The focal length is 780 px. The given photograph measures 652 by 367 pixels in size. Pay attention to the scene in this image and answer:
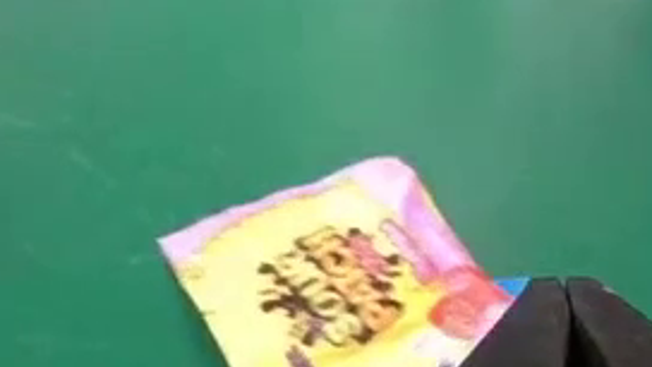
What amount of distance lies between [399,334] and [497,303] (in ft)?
0.107

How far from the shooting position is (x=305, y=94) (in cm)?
28.5

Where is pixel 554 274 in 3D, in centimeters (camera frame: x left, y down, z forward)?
(-7.5, 3.0, 24.8)

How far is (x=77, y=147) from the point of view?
0.265 metres

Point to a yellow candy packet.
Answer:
(331, 289)

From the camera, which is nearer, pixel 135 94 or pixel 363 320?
pixel 363 320

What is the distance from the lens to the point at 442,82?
29.4 centimetres

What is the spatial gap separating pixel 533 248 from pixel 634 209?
45mm

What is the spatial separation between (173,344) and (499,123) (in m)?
0.137

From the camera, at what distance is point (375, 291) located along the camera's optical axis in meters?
0.229

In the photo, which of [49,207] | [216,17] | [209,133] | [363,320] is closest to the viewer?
[363,320]

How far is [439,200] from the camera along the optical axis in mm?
262

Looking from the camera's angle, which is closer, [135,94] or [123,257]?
[123,257]

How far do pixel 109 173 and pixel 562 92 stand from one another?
16.5 centimetres

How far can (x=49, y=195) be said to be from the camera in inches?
9.96

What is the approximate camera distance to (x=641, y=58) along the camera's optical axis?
1.025 feet

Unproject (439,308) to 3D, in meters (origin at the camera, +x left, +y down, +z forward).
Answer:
(-0.034, 0.037, 0.229)

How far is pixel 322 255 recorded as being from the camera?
0.236m
